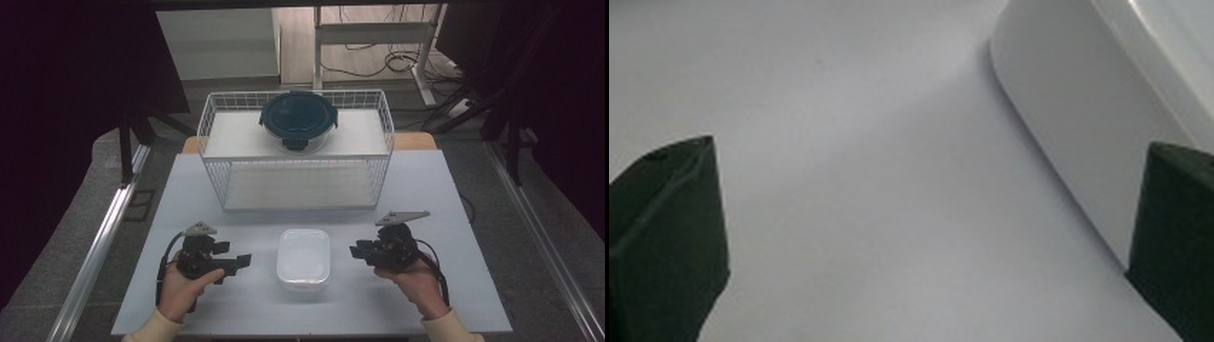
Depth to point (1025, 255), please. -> 18.5 centimetres
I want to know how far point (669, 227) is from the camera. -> 7.8 centimetres
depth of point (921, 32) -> 21.1 centimetres
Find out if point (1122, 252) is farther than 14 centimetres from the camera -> yes
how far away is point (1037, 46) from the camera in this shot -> 18.5 centimetres
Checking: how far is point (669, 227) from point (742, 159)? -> 8.9 centimetres
